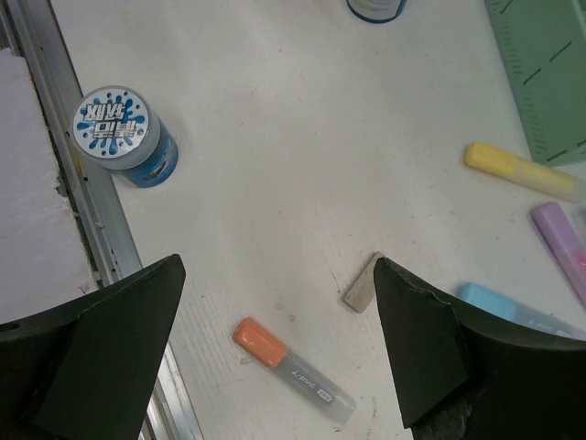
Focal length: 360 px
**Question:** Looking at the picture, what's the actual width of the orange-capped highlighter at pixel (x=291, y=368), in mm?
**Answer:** That'd be about 23 millimeters.

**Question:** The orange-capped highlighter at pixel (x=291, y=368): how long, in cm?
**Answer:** It measures roughly 11.8 centimeters.

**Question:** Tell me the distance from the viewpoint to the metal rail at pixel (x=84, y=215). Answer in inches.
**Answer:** About 13.1 inches from the camera.

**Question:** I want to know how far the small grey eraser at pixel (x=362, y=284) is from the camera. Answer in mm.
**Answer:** It's 313 millimeters away.

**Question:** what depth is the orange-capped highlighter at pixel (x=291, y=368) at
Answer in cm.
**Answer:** About 29.6 centimeters.

